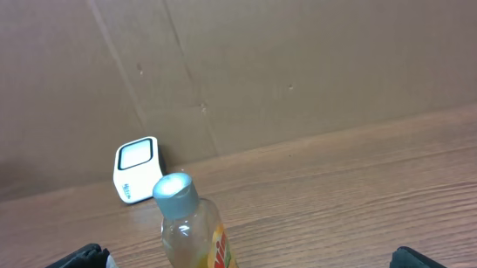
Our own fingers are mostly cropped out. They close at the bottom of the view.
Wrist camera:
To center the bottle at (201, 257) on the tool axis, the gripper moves 4.4 centimeters left and 9.3 centimeters down.
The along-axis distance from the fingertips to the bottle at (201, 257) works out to 9.7 centimeters.
